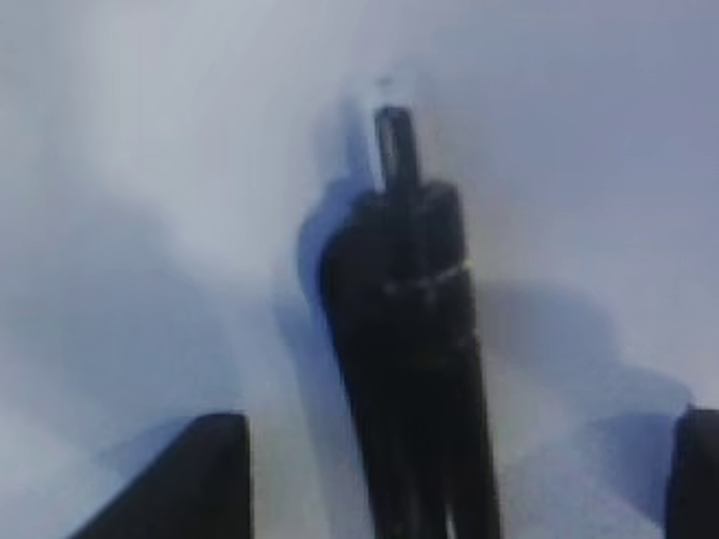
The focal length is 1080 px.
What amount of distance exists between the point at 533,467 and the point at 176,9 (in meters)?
0.064

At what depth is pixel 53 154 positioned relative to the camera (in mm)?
116

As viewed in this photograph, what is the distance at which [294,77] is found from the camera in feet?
0.367

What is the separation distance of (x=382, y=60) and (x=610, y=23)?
0.024 m

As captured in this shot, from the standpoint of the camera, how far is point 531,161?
0.113 meters

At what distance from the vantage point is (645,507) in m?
0.125

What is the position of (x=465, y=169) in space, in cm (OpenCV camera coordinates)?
(1.1, -1.1, 11.4)

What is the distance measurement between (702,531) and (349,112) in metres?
0.055

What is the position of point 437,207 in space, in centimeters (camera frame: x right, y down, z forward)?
(0.8, -0.6, 10.7)

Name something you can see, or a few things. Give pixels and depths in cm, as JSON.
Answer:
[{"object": "pen", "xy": [421, 417], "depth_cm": 11.4}]

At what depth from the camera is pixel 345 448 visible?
0.410 ft

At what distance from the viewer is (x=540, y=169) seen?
114 mm

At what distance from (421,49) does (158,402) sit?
4.9 cm

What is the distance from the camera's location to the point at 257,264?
119 millimetres

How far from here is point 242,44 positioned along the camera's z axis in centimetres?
11.1
